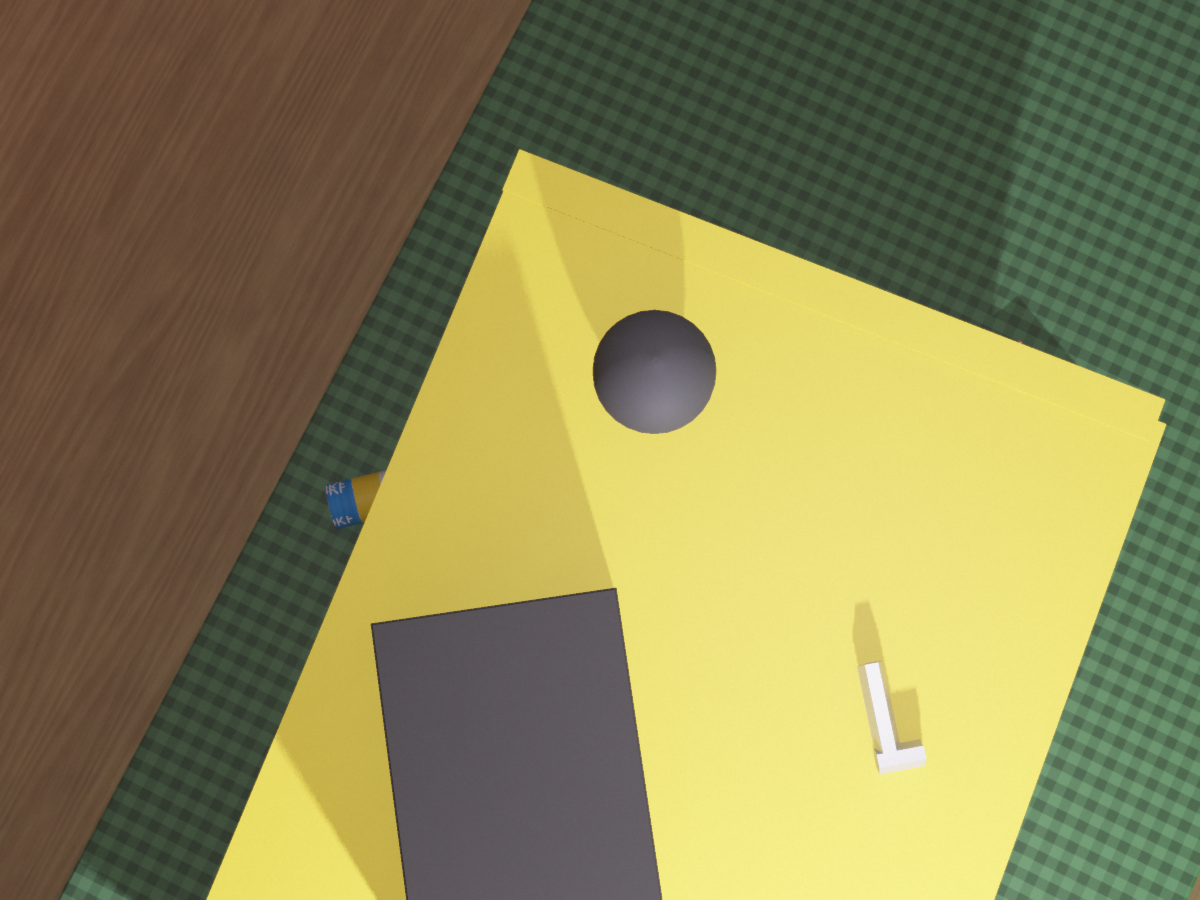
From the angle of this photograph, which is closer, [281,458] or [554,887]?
[554,887]

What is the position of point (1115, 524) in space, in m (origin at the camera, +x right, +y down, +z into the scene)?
(0.187, 0.027, 0.693)

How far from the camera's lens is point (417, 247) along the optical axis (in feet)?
3.652

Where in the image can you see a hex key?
[885, 723]

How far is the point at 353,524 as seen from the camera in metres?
1.076

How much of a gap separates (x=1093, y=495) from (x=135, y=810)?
23.87 inches

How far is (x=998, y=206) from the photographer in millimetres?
1116

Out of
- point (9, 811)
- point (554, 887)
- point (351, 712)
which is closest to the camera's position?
point (554, 887)

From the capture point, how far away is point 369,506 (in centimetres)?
106.7

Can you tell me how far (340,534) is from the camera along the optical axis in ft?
3.574

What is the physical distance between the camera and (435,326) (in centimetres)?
110.6

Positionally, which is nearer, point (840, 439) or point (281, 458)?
point (840, 439)

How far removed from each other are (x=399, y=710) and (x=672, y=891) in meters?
0.119

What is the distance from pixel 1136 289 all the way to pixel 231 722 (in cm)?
57.7

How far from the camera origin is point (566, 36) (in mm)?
1131

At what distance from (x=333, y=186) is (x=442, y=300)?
66.8 centimetres

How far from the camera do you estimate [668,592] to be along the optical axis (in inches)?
27.15

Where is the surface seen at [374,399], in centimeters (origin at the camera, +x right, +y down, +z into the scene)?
(-13.0, -2.9, 110.0)
